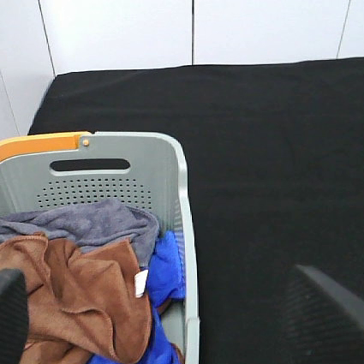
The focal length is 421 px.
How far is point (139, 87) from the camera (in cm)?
110.6
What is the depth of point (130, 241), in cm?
59.1
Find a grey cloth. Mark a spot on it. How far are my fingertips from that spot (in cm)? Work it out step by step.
Where the fingertips would meet: pixel (155, 298), depth ≈ 12.1 cm
Grey cloth: pixel (80, 221), depth ≈ 61.6 cm
Forward = object depth - fingertip depth = 61.6 - 12.1 = 49.5 cm
Right of the fingertips ≈ -10.9 cm
Down from the fingertips ≈ 1.9 cm
Straight-line distance = √(forward² + right² + down²) = √(49.5² + (-10.9)² + 1.9²) = 50.7 cm
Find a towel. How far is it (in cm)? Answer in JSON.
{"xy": [89, 300], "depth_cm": 47.6}
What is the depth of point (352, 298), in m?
0.10
